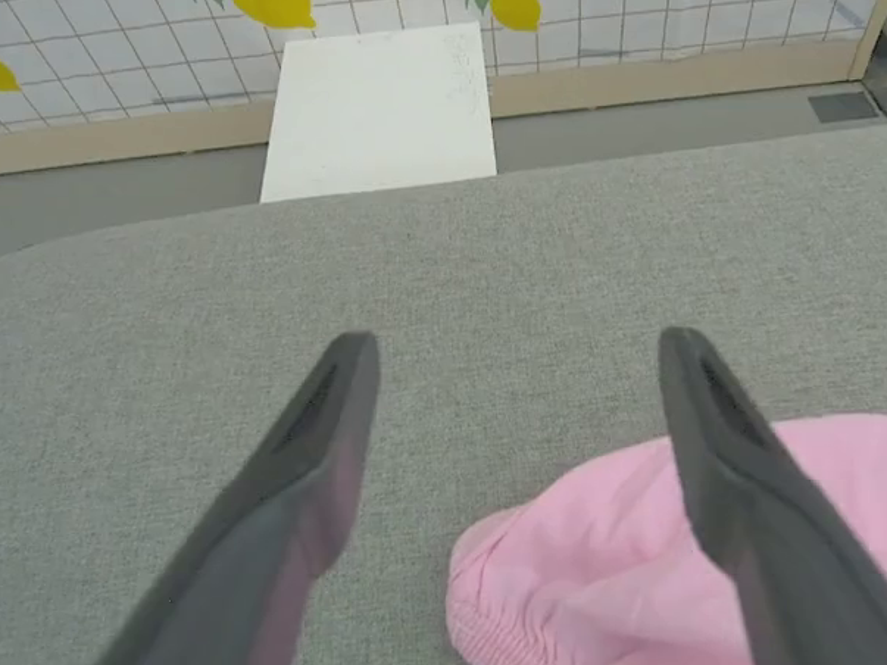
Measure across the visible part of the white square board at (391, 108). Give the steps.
True size ≈ 21.9 cm
Edges: (273, 121), (489, 98)
Size in pixels = sqrt((489 - 273)^2 + (121 - 98)^2) = 217 px
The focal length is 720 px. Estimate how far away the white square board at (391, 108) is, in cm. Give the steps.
Depth = focal length * true size / size in pixels = 720 * 21.9 / 217 = 72.7 cm
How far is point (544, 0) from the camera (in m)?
0.782
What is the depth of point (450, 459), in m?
0.254
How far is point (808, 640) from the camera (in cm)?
6.3
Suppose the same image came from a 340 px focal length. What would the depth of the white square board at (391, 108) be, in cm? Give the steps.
Depth = focal length * true size / size in pixels = 340 * 21.9 / 217 = 34.3 cm
